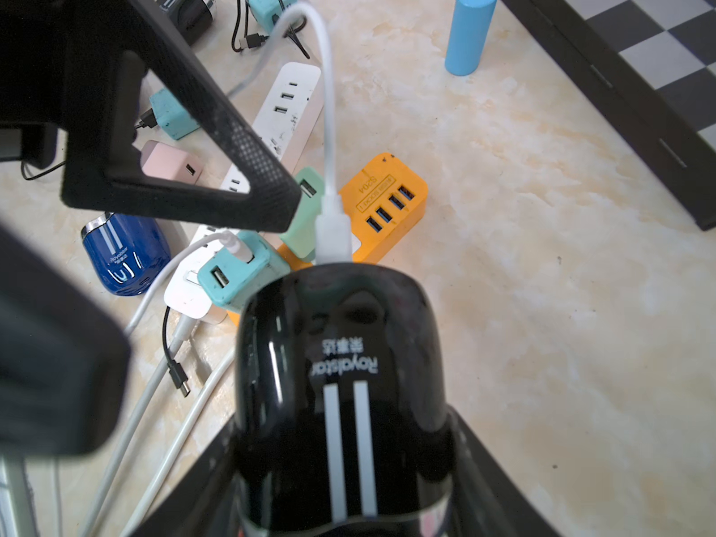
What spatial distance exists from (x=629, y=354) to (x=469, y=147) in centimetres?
17.3

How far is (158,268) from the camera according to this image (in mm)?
235

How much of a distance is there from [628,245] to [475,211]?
10.3 centimetres

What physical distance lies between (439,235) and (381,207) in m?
0.05

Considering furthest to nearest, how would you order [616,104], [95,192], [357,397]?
1. [616,104]
2. [95,192]
3. [357,397]

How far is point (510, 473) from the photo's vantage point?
19.0cm

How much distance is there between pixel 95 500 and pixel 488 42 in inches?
18.45

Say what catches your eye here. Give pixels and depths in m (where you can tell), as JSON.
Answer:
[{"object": "orange USB hub", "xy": [386, 200], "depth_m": 0.214}, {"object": "white power strip", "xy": [290, 101], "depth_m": 0.254}, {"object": "white cable plug", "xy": [333, 229]}, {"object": "glossy black electric shaver", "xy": [342, 372], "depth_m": 0.066}, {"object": "blue shaver", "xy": [127, 256], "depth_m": 0.222}]

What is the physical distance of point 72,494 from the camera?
211mm

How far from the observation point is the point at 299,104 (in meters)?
0.25

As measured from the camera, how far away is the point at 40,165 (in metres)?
0.09

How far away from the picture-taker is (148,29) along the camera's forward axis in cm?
7.2

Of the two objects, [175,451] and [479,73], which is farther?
[479,73]

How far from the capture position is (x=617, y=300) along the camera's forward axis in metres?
0.21

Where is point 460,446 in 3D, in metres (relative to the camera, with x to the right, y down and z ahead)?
(0.027, 0.043, 0.082)

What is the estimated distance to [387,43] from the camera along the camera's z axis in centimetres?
29.6

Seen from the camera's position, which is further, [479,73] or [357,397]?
[479,73]

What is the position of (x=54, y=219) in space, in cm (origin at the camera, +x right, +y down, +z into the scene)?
(-30.0, -4.5, 27.9)
